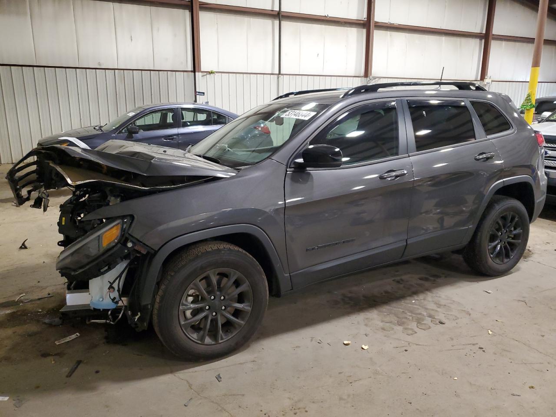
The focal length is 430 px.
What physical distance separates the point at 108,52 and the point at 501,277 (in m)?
10.4

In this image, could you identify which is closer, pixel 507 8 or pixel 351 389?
pixel 351 389

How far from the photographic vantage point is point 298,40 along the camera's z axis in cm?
1286

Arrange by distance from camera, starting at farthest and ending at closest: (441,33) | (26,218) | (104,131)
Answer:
(441,33)
(104,131)
(26,218)

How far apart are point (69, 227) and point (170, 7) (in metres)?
10.0

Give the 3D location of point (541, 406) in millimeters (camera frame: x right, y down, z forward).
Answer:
(1465, 1100, 2365)

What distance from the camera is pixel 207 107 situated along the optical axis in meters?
8.45

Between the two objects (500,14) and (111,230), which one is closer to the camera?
(111,230)

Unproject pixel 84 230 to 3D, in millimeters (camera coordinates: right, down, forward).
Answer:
(-1264, 144, 2785)

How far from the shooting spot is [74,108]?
10633 mm

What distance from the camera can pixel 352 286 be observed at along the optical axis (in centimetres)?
389

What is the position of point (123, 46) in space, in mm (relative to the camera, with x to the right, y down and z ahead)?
(-3970, -4159, 10906)

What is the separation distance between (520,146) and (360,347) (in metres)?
2.45

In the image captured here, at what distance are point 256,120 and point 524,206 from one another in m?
2.78

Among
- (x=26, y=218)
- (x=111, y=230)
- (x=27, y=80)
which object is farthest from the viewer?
(x=27, y=80)

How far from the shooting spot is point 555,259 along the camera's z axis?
4633 millimetres

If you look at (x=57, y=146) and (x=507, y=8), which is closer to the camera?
(x=57, y=146)

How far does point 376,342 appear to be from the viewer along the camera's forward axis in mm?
2984

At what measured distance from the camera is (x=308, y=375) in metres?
2.64

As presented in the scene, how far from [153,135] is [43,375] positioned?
5.75 metres

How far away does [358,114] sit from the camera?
318cm

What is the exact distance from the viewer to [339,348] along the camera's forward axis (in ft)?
9.59

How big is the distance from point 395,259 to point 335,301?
62 centimetres
